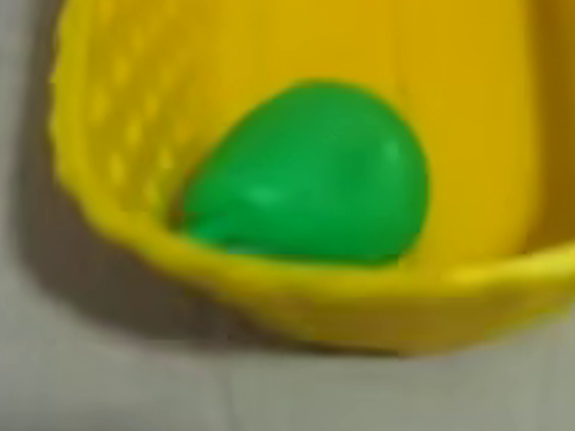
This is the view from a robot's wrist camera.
<question>Checking: how far is point (89, 124) from my camera right now?
1) 27.0 cm
2) 13.2 cm
3) 55.1 cm
4) 6.5 cm</question>
<answer>1)</answer>
<question>Which is closer to where the photo was taken from, point (105, 145) or point (480, 413)?
1) point (105, 145)
2) point (480, 413)</question>
<answer>1)</answer>
<question>Between point (488, 373) and point (89, 124), what's the distance?
1) 16.5 cm
2) 29.8 cm
3) 9.1 cm</question>
<answer>1)</answer>
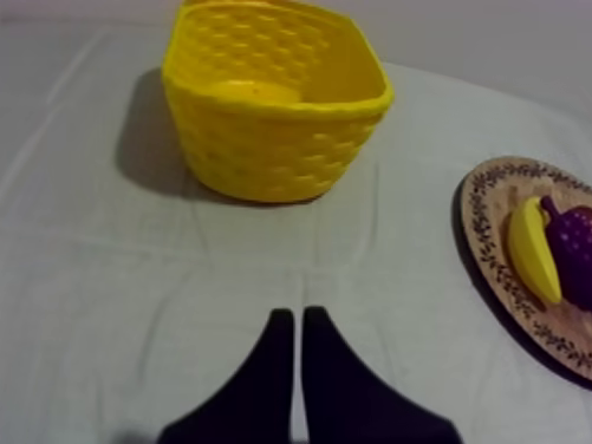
<question>Checking: how far is point (77, 242) from my camera right now?
1) 33.6 cm
2) 52.6 cm
3) 82.2 cm</question>
<answer>1)</answer>
<question>Which is closer to where the photo was taken from, point (181, 334) or point (332, 306)?
1) point (181, 334)
2) point (332, 306)</question>
<answer>1)</answer>
<question>Between point (535, 333) and point (469, 293), what's the distance?
1) 7.2 cm
2) 15.5 cm
3) 10.6 cm
4) 4.9 cm</question>
<answer>1)</answer>
